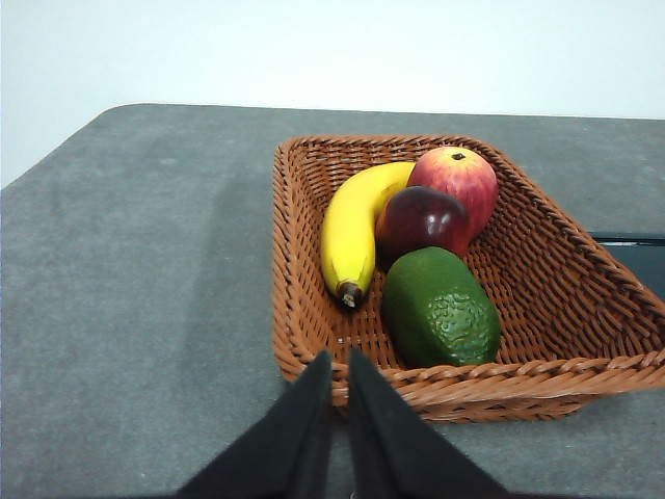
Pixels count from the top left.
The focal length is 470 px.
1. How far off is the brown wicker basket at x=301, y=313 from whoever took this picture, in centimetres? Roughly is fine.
Depth: 23 centimetres.
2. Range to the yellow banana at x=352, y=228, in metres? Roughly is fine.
The depth is 0.32 metres.
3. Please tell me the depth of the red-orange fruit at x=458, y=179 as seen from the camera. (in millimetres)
345 millimetres from the camera.
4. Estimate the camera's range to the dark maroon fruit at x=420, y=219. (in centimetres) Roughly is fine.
Depth: 31 centimetres.
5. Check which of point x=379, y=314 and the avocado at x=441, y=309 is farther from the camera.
That would be point x=379, y=314.
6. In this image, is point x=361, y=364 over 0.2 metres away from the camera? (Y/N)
N
